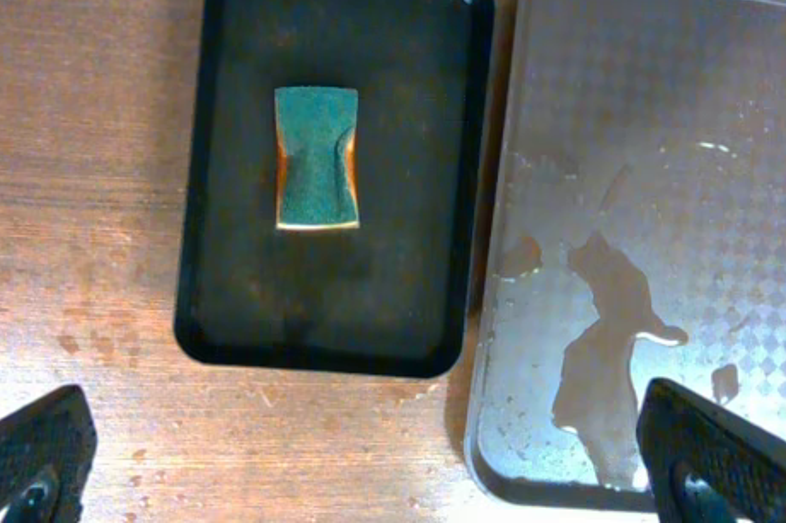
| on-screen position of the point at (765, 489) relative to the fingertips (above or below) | Below. |
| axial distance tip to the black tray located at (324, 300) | 25.9 centimeters. |
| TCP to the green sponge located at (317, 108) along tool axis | 29.1 centimeters. |
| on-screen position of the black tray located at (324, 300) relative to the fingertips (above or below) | Above. |
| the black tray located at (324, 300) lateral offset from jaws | Left: 3.3 centimeters. |
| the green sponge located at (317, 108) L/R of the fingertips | Left. |
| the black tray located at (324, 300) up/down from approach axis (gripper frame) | Down: 15.6 centimeters. |
